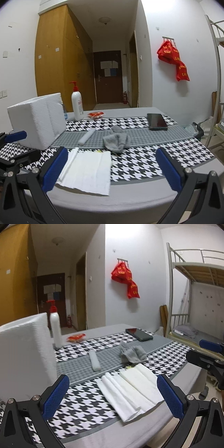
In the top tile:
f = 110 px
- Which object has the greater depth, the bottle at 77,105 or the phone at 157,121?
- The bottle is more distant.
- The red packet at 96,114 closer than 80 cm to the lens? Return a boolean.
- true
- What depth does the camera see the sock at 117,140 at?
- Roughly 28.3 cm.
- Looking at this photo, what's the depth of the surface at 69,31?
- That's 141.3 cm.
